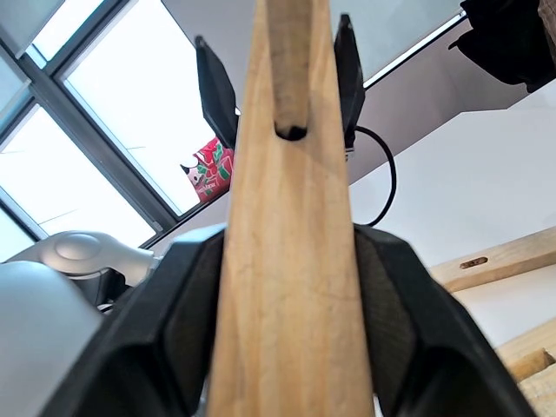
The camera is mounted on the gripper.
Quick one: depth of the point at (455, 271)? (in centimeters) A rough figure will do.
It's about 32 cm away.
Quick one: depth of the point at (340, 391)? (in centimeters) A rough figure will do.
It's about 6 cm away.
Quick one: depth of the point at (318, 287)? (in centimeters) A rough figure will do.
It's about 7 cm away.
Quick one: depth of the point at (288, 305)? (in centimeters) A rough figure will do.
It's about 7 cm away.
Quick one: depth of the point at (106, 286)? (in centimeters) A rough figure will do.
It's about 27 cm away.
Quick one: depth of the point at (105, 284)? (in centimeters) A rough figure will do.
It's about 27 cm away.
